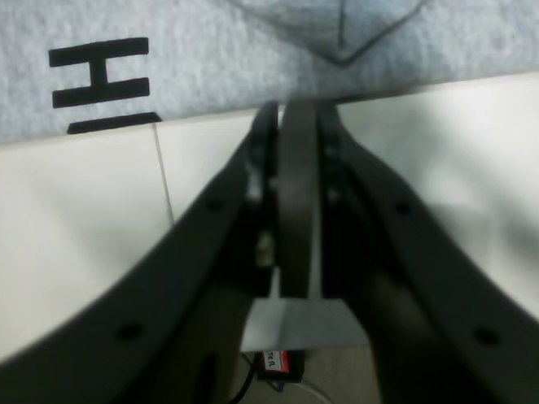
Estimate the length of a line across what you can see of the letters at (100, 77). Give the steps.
Actual size ≈ 1.8 cm
Edges: (96, 42), (104, 100)
Size in the image = √((104 − 96)² + (100 − 42)²) = 59 px
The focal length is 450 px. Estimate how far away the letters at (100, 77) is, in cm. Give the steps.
Depth = focal length × actual size ÷ size in the image = 450 × 1.8 ÷ 59 = 13.7 cm
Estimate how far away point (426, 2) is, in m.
0.121
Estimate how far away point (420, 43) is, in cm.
12.3
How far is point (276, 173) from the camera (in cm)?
9.2
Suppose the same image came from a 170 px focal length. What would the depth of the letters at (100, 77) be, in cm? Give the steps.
Depth = focal length × actual size ÷ size in the image = 170 × 1.8 ÷ 59 = 5.2 cm
